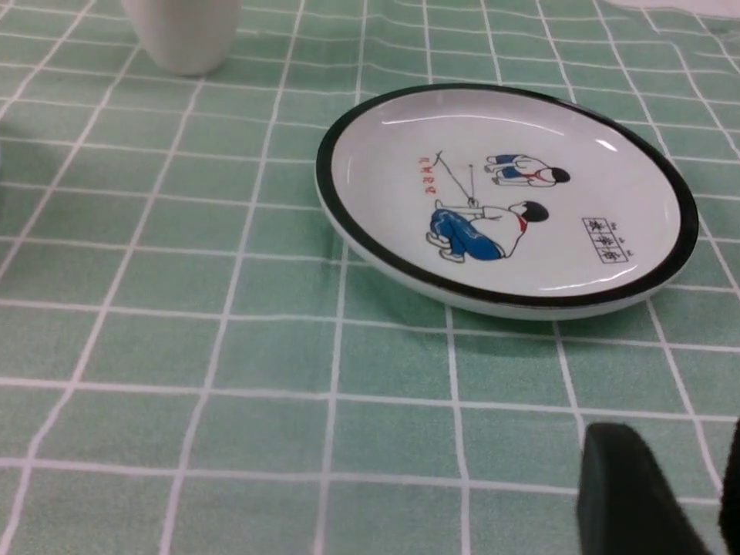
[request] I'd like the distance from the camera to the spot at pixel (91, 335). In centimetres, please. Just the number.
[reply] 29.1
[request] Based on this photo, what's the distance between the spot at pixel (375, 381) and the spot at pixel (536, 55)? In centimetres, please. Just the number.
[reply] 33.5
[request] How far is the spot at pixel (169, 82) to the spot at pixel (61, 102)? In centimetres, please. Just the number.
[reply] 6.2
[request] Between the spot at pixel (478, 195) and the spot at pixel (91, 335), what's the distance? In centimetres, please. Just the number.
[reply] 19.9
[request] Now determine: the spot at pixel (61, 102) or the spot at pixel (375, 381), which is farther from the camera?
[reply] spot at pixel (61, 102)
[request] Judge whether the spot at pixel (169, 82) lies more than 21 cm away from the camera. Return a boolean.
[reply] true
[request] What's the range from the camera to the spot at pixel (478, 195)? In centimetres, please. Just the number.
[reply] 37.2
